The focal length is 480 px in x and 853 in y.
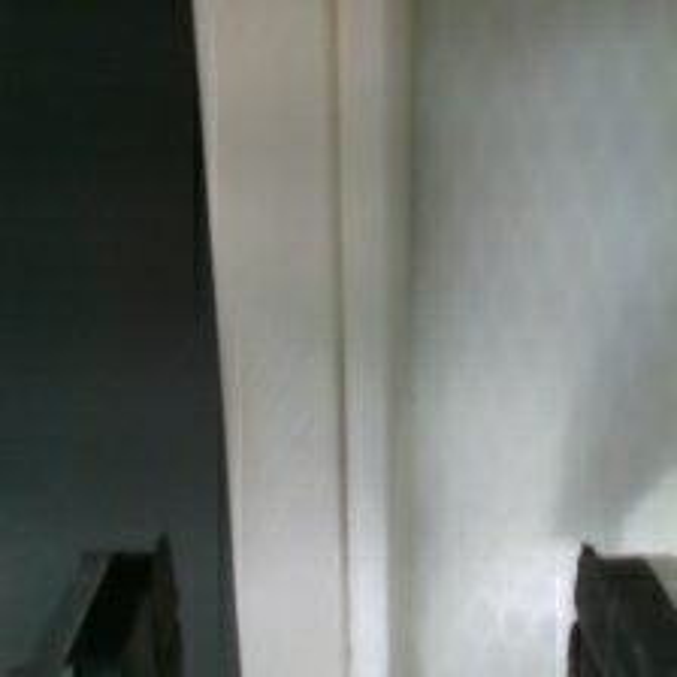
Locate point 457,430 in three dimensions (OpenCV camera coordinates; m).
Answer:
(0.024, 0.011, 0.100)

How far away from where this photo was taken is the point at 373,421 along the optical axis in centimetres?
7.7

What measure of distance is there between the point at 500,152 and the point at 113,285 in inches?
3.65

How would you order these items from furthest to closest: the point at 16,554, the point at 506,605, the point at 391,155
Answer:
the point at 16,554
the point at 506,605
the point at 391,155

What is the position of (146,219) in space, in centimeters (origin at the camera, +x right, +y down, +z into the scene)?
(-4.7, -1.5, 11.4)

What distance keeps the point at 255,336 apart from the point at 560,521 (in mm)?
65

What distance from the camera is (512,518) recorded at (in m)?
0.10

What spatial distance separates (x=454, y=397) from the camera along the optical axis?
99 millimetres

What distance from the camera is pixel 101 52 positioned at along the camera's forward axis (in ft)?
0.36

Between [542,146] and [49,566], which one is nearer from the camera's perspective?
[542,146]

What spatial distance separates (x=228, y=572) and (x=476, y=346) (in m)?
0.07

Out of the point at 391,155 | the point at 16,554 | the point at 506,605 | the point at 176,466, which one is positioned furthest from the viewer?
the point at 16,554

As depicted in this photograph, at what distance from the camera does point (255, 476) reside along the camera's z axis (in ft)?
0.27

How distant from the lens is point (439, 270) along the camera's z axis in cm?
9.5

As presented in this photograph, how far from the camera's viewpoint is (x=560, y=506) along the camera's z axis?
97 millimetres

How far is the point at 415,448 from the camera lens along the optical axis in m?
0.10

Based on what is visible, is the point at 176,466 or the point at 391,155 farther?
the point at 176,466

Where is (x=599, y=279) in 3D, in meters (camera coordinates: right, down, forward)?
(0.047, -0.006, 0.088)

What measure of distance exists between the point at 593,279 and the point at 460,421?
1.14 inches

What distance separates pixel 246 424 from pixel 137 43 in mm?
59

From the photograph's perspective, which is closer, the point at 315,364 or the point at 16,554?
the point at 315,364

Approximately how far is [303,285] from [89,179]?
7.1cm

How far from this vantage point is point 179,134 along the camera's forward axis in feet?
0.35
